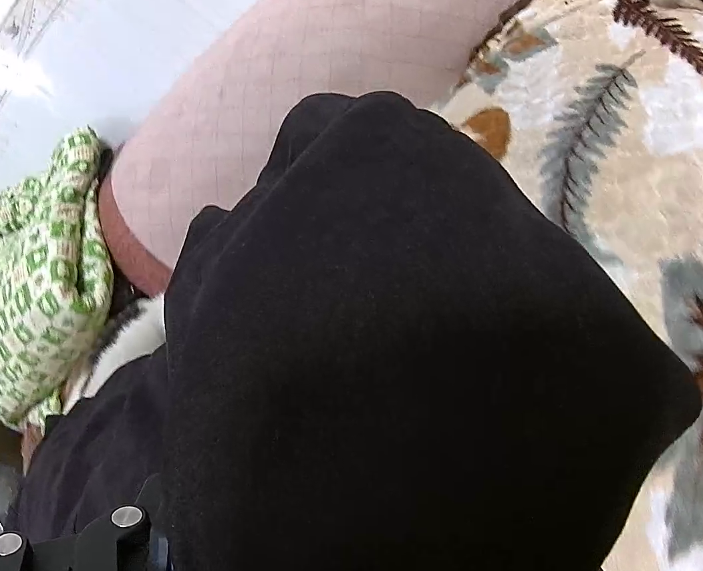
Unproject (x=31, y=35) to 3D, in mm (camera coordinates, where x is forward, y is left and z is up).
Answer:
(488, 561, 506)

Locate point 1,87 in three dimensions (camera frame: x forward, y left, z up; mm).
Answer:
(525, 660, 431)

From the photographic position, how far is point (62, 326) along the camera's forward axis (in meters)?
0.475

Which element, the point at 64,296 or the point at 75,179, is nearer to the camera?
the point at 64,296

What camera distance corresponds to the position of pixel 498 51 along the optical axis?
39.9 centimetres

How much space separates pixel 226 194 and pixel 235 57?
0.611ft

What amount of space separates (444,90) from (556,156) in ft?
0.737

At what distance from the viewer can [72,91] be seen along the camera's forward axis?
591 mm

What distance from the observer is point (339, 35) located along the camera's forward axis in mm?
421

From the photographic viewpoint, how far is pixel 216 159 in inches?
18.76

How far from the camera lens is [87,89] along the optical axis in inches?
23.59

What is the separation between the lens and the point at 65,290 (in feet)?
1.483

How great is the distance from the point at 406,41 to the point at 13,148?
78.3cm

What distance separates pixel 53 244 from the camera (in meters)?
0.471

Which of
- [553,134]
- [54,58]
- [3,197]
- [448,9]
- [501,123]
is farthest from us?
[3,197]

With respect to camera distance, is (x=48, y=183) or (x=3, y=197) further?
(x=3, y=197)

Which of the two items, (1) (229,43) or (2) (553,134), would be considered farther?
(1) (229,43)

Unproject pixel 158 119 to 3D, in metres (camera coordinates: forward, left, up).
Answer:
(0.517, 0.268, 0.251)

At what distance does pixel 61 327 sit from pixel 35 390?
22.1 cm

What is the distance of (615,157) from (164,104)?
56.7 cm

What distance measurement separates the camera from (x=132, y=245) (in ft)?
1.751

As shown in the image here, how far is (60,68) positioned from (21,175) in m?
0.261

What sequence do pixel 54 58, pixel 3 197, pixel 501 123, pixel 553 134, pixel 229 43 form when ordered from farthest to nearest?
1. pixel 3 197
2. pixel 54 58
3. pixel 229 43
4. pixel 501 123
5. pixel 553 134
